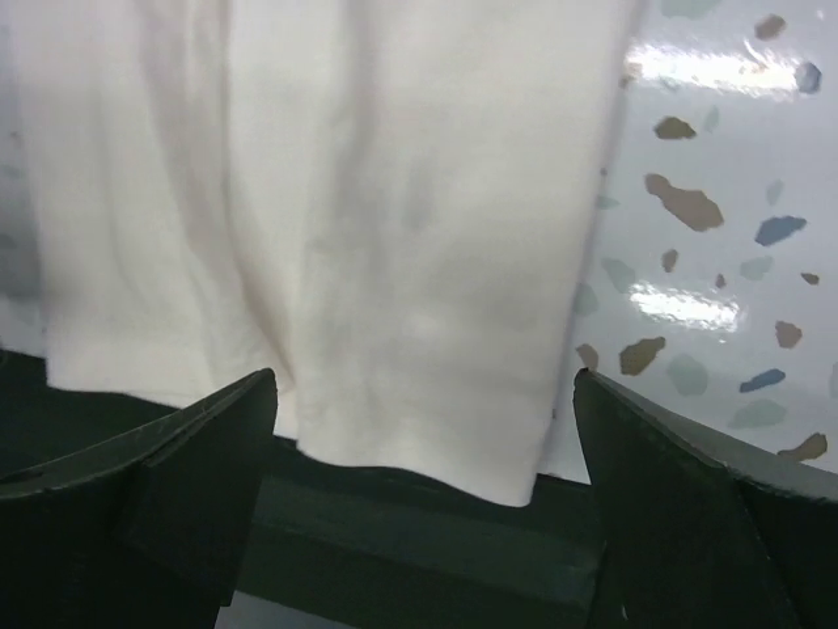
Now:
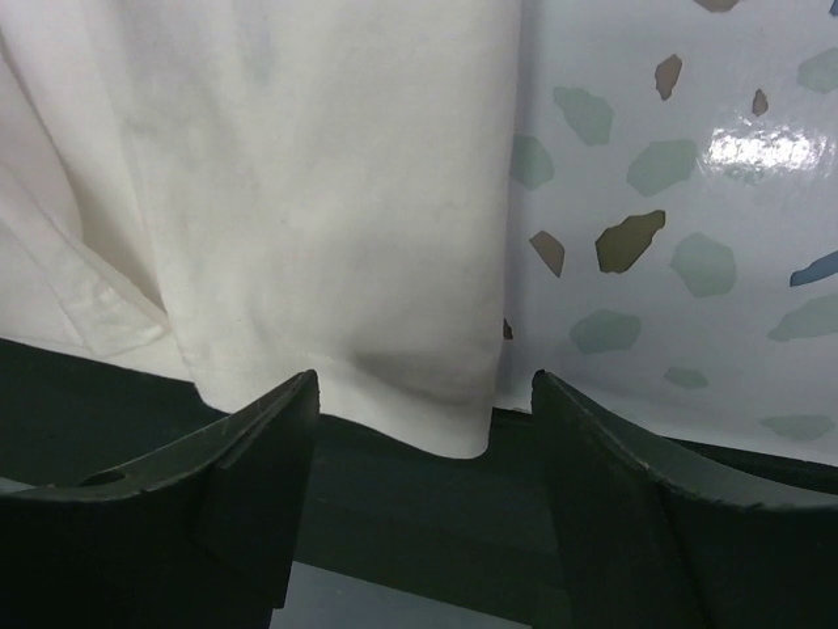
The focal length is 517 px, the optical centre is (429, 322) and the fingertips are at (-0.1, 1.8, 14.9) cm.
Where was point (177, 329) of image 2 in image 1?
[302, 389]
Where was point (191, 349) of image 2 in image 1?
[311, 406]
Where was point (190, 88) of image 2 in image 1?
[365, 227]
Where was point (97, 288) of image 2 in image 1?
[252, 349]
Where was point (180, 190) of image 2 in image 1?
[335, 289]
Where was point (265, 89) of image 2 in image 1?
[415, 234]
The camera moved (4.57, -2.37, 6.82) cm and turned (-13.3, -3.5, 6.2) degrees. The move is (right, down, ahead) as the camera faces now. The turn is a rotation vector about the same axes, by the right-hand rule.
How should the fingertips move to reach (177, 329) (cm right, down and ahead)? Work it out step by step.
In image 1: (302, 389)
Lens distortion: small
With the camera's turn undone = (302, 389) rotated by (13.3, 3.5, -6.2) degrees = (337, 280)
Parallax in x = 337 - 177 = 160 px
Pixels from centre = 337 - 429 = -92 px
Depth = (focal length * move right - pixels from centre * move ahead) / parallax = (517 * 4.57 - (-92) * 6.82) / 160 = (2362.69 - (-627.44)) / 160 = 2990.13 / 160 = 18.7 cm
Right of the camera = (x - centre x) * depth / focal length = (177 - 429) * 18.7 / 517 = -9.1 cm
Down from the camera = (y - centre y) * depth / focal length = (329 - 322) * 18.7 / 517 = 0.3 cm
From the fingertips = (right, down, depth) - fingertips = (-9.1, 0.3, 18.7) - (-0.1, 1.8, 14.9) = (-9.0, -1.5, 3.8) cm
Between the fingers? no
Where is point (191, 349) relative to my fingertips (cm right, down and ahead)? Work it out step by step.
In image 1: (311, 406)
Lens distortion: small
With the camera's turn undone = (311, 406) rotated by (13.3, 3.5, -6.2) degrees = (348, 295)
Parallax in x = 348 - 191 = 157 px
Pixels from centre = 348 - 429 = -81 px
Depth = (focal length * move right - pixels from centre * move ahead) / parallax = (517 * 4.57 - (-81) * 6.82) / 157 = (2362.69 - (-552.42)) / 157 = 2915.11 / 157 = 18.6 cm
Right of the camera = (x - centre x) * depth / focal length = (191 - 429) * 18.6 / 517 = -8.6 cm
Down from the camera = (y - centre y) * depth / focal length = (349 - 322) * 18.6 / 517 = 1.0 cm
From the fingertips = (right, down, depth) - fingertips = (-8.6, 1.0, 18.6) - (-0.1, 1.8, 14.9) = (-8.5, -0.8, 3.7) cm
Between the fingers? no
